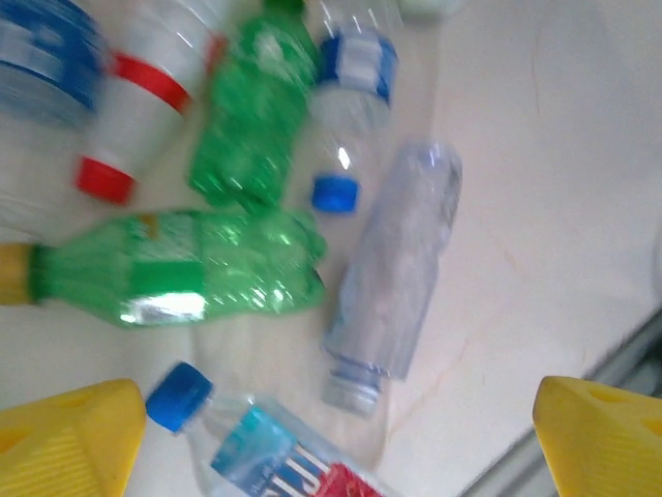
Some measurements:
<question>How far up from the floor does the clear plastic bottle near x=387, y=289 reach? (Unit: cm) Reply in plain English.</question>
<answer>Its top is 5.3 cm up.</answer>
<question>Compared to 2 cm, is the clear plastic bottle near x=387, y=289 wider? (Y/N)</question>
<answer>Y.</answer>
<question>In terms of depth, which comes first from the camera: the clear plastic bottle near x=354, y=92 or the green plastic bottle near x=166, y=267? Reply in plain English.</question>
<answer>The green plastic bottle, by the look of it.</answer>
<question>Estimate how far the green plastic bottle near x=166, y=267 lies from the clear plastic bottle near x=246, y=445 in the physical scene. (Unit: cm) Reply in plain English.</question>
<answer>Estimated: 10.1 cm.</answer>
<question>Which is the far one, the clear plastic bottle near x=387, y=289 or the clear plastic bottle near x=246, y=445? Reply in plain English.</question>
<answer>The clear plastic bottle near x=387, y=289, I'd say.</answer>
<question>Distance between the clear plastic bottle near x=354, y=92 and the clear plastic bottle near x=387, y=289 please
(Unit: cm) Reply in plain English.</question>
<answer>Around 12.2 cm, point to point.</answer>
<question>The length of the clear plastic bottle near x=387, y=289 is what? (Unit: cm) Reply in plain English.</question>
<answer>Approximately 17.8 cm.</answer>
